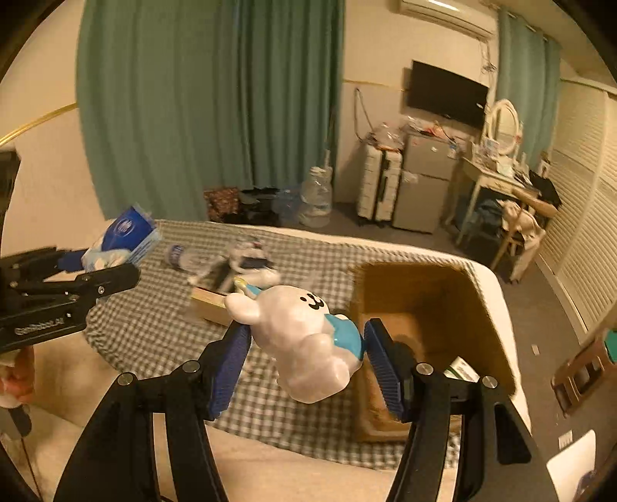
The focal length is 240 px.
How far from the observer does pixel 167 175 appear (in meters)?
1.158

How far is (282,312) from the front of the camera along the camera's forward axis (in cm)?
10.2

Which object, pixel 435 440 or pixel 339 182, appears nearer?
pixel 435 440

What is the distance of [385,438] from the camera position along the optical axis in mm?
254

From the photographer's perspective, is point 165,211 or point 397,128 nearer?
point 165,211

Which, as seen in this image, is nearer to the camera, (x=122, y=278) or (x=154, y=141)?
(x=122, y=278)

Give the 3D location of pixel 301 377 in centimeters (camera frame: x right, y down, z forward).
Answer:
(-0.3, 5.0, 9.2)

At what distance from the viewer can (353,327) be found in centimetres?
10.7

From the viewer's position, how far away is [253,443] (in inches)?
10.92

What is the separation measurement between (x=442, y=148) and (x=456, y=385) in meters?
1.827

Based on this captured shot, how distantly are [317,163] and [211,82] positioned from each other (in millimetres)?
1208

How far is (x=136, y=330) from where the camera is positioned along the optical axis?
0.427 m

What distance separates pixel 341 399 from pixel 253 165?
88.29 inches

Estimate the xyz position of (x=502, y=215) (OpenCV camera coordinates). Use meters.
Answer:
(1.303, -0.290, 1.186)

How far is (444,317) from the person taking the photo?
42.8 cm

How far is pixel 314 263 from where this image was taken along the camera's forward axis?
0.596 m

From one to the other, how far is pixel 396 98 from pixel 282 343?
210.8 cm
